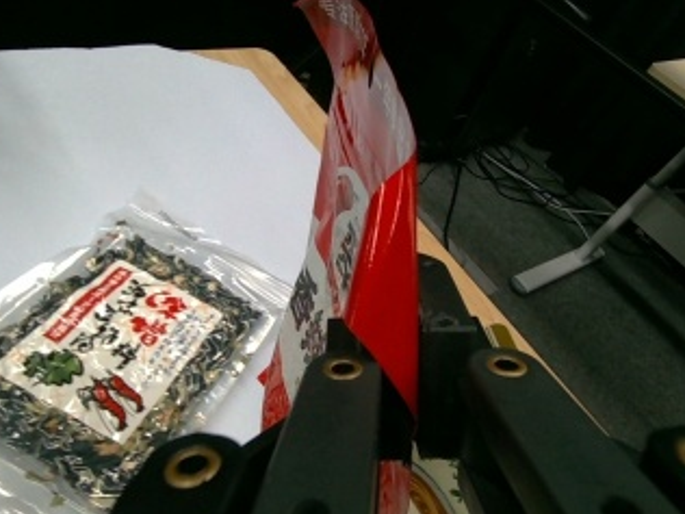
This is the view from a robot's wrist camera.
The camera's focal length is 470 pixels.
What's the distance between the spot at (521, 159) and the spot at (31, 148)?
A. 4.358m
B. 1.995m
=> B
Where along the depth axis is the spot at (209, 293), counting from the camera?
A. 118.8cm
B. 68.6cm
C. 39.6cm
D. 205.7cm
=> C
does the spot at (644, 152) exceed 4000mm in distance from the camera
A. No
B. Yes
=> A
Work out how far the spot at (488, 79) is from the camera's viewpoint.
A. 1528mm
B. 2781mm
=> A
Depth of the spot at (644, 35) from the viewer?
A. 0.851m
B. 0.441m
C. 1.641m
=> C
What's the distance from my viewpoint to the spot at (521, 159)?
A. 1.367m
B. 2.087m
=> B
